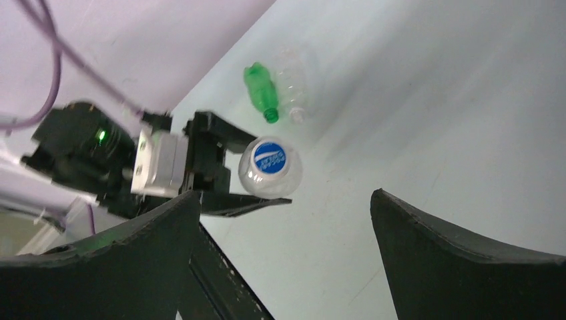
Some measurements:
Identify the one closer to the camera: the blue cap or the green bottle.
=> the blue cap
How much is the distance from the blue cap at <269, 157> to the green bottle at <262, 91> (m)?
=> 0.415 metres
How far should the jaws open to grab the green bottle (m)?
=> 0.056 metres
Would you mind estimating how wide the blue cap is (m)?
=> 0.024 metres
